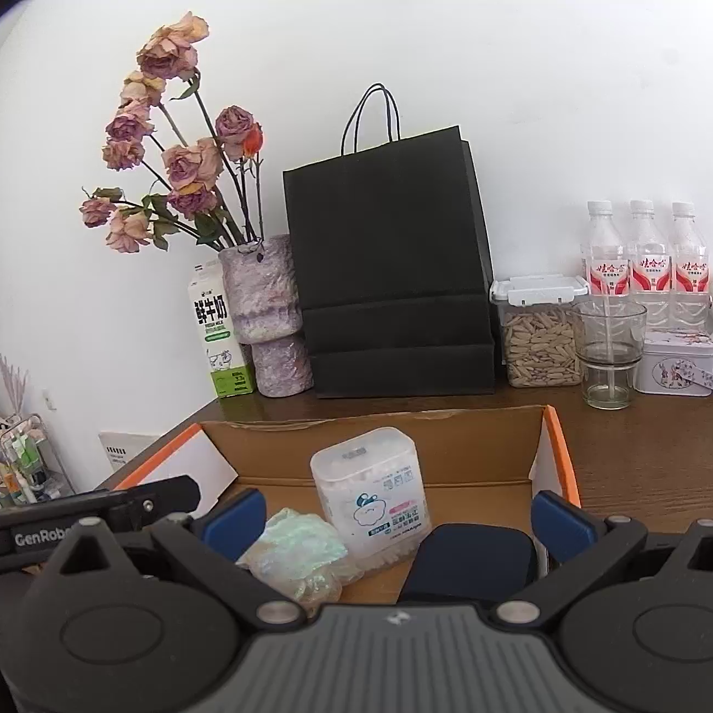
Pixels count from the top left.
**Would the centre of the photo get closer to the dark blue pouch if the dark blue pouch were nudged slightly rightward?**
no

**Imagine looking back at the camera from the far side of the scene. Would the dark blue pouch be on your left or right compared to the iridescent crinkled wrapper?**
left

